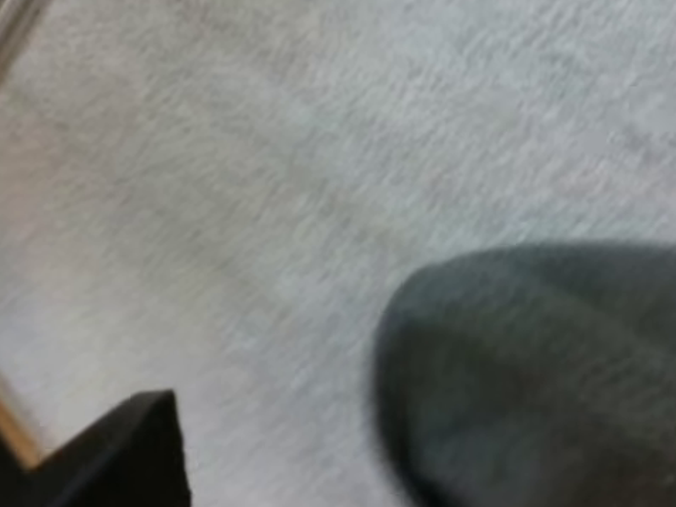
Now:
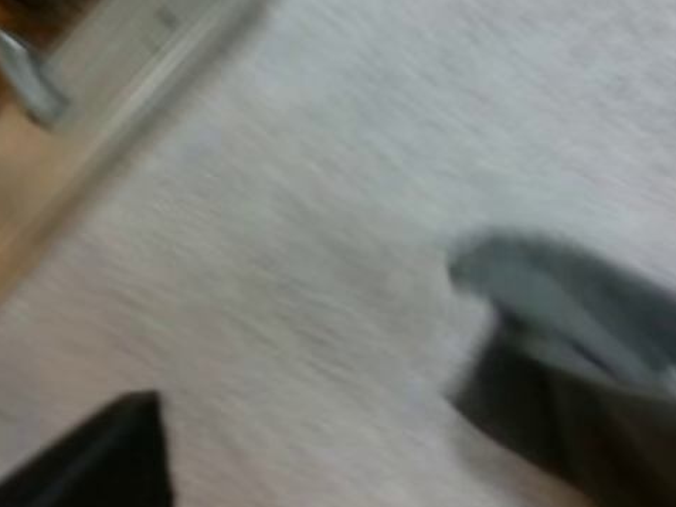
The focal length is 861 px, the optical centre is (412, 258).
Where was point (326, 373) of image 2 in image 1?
[222, 123]
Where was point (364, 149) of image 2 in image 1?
out of view
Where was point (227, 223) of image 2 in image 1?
[126, 36]
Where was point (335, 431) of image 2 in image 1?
[234, 164]
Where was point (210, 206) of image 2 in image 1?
[110, 27]
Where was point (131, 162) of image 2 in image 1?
[41, 14]
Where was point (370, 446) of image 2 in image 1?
[264, 166]
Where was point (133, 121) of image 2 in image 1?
out of view
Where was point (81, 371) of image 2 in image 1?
[25, 188]
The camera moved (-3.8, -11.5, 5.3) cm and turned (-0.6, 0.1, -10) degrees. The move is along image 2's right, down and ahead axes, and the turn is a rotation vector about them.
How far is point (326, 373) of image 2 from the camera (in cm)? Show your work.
In image 1: (222, 123)
Lens distortion: small
Without the rotation = (222, 123) rotated by (0.6, -0.1, 10) degrees = (247, 83)
Shift in y = 83 - 373 = -290 px
Pixels from centre = 83 - 258 = -175 px
Depth = (focal length · move down - pixels from centre · move ahead) / shift = (861 · (-11.5) - (-175) · 5.3) / (-290) = (-9901.5 - (-927.5)) / (-290) = -8974 / (-290) = 30.9 cm
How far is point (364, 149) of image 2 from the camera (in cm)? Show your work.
In image 1: out of view, so can't triangulate
Depth by eye ≈ 33.3 cm
